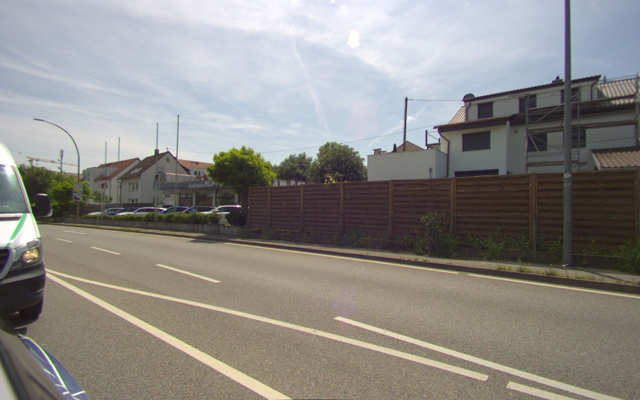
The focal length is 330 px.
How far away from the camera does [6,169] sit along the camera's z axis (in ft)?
15.9

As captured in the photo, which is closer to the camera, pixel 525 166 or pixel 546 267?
pixel 546 267

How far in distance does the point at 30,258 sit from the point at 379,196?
28.3ft

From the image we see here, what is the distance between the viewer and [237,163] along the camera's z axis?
15831 mm

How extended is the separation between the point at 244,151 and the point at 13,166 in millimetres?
11819

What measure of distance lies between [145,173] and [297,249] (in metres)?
55.7

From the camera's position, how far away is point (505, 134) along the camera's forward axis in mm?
21018

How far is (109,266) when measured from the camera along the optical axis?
832cm

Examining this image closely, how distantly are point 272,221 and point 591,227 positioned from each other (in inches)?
403

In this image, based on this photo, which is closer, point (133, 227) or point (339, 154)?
point (133, 227)

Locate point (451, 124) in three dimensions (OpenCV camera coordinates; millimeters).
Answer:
(9134, -4857, 22266)

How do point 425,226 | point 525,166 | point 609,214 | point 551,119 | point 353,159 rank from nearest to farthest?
1. point 609,214
2. point 425,226
3. point 551,119
4. point 525,166
5. point 353,159

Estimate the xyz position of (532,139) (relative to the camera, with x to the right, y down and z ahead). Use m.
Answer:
(14.33, -3.80, 21.96)

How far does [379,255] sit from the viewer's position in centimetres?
898

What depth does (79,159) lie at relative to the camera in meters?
33.4

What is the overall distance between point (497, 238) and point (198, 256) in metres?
8.22

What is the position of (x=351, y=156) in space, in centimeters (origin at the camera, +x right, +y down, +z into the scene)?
(612, -691, 5527)

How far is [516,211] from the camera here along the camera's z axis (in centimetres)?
820

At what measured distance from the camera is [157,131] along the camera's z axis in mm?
23466

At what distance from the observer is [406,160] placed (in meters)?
22.4

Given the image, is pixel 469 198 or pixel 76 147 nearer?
pixel 469 198

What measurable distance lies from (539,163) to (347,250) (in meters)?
16.6

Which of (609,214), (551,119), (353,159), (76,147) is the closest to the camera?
(609,214)
